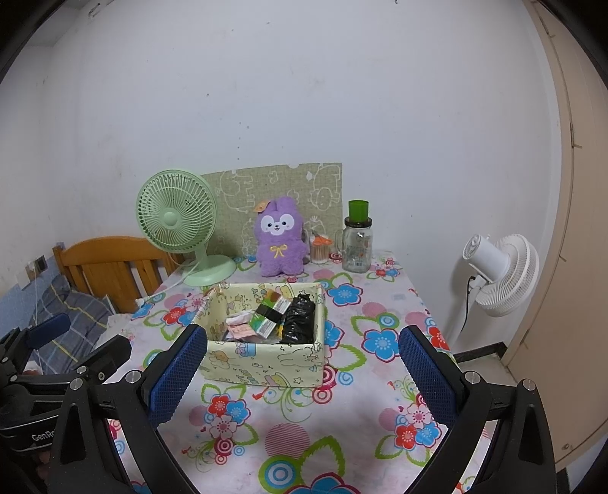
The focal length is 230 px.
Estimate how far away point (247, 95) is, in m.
0.55
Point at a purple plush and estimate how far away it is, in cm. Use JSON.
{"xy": [281, 249], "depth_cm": 61.3}
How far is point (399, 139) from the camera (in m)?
0.59
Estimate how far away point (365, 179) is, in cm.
64.9
